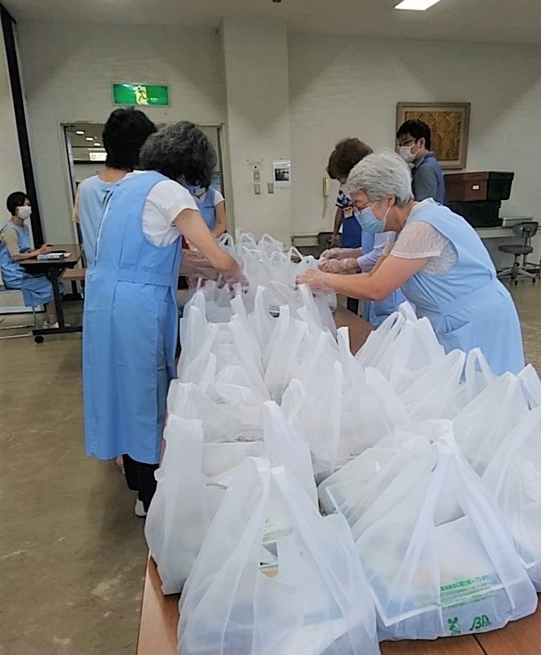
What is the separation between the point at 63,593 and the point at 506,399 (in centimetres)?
166

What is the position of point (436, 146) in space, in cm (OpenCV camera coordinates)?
(210, -229, 625)

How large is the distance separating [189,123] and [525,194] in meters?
6.58

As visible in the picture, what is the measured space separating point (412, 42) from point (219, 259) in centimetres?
566

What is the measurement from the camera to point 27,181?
17.1 feet

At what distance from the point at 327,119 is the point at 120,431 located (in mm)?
5167

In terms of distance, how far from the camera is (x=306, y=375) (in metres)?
1.11

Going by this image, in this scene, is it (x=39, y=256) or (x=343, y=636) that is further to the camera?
(x=39, y=256)

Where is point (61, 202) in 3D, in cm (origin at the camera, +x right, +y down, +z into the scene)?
(-234, -141, 554)

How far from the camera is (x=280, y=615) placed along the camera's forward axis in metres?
0.58

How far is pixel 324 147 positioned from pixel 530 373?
555cm

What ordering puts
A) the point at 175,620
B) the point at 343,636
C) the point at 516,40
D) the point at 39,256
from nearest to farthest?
the point at 343,636
the point at 175,620
the point at 39,256
the point at 516,40

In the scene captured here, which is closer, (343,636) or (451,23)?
(343,636)

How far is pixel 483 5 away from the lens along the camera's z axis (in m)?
4.86

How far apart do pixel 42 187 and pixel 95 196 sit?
3828mm

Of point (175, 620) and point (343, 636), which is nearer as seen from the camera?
point (343, 636)

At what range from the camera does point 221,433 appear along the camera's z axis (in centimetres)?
98

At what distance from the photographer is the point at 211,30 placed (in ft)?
17.4

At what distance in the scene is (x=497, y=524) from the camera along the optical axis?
0.64 metres

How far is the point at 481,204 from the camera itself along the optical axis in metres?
6.13

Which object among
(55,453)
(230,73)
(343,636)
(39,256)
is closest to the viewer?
(343,636)

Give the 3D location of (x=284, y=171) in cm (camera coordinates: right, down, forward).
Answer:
(16, -173, 546)

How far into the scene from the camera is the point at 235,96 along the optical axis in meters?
5.19
